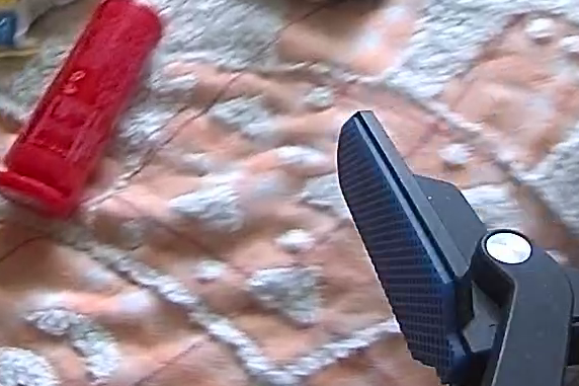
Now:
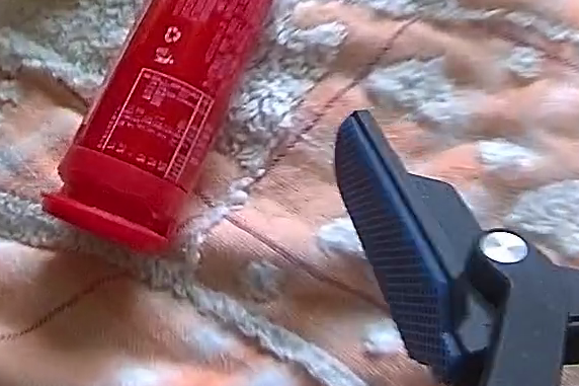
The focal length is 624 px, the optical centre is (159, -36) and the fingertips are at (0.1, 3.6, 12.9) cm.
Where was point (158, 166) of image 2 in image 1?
[63, 152]
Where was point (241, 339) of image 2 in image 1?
[118, 274]
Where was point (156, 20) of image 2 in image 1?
[68, 69]
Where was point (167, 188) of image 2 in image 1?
[68, 165]
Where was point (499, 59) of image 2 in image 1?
[302, 95]
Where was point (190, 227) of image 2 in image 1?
[87, 202]
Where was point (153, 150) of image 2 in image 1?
[61, 143]
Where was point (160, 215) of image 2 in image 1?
[65, 183]
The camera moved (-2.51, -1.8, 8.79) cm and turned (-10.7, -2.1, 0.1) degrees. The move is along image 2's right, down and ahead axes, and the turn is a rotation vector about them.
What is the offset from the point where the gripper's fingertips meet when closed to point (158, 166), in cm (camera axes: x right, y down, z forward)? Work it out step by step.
Same point in image 1: (63, 152)
Lens distortion: small
With the camera's turn undone = (63, 152) rotated by (10.7, 2.1, -0.1) degrees = (90, 30)
Shift in y = 30 - 166 = -136 px
Pixels from centre = 30 - (-36) = 66 px
Depth = (focal length × move down - pixels from centre × move ahead) / shift = (624 × (-1.8) - 66 × 8.79) / (-136) = (-1123.2 - 580.14) / (-136) = -1703.34 / (-136) = 12.5 cm
Right of the camera ≈ 0.0 cm
Down from the camera ≈ 4.2 cm
From the fingertips = (right, down, depth) - fingertips = (0.0, 4.2, 12.5) - (0.1, 3.6, 12.9) = (-0.1, 0.6, -0.4) cm
Is that point where the fingertips would close? yes
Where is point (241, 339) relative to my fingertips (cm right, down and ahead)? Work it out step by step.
Same point in image 1: (118, 274)
Lens distortion: too large to triangulate
Estimated depth ≈ 12.2 cm
Right of the camera ≈ 1.9 cm
Down from the camera ≈ 8.5 cm
From the fingertips = (right, down, depth) - fingertips = (1.9, 8.5, 12.2) - (0.1, 3.6, 12.9) = (1.8, 4.9, -0.7) cm
Is that point where the fingertips would close? no
